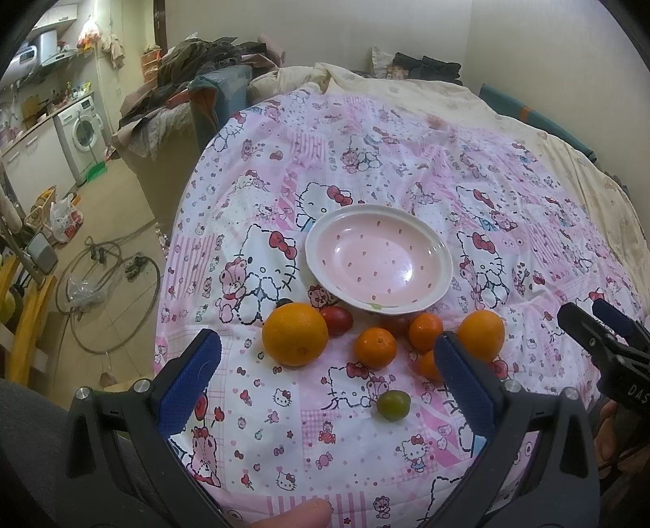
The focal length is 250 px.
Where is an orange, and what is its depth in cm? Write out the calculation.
Location: (294, 332)
Edge pixels: (263, 344), (326, 324)
Size in the image = sqrt((326 - 263)^2 + (344 - 324)^2) = 66 px
True size ≈ 6.1 cm
Distance from the camera = focal length * true size / size in the image = 250 * 6.1 / 66 = 23.1 cm
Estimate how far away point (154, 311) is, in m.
0.770
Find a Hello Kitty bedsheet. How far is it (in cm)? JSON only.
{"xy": [271, 437], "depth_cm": 17.3}
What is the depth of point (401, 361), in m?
0.244
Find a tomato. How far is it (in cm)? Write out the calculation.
Location: (339, 321)
Edge pixels: (333, 306), (343, 333)
Size in the image = sqrt((343 - 333)^2 + (333 - 306)^2) = 29 px
True size ≈ 3.1 cm
Distance from the camera = focal length * true size / size in the image = 250 * 3.1 / 29 = 26.7 cm
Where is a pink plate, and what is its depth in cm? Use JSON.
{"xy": [378, 257], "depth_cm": 34.6}
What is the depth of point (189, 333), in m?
0.244
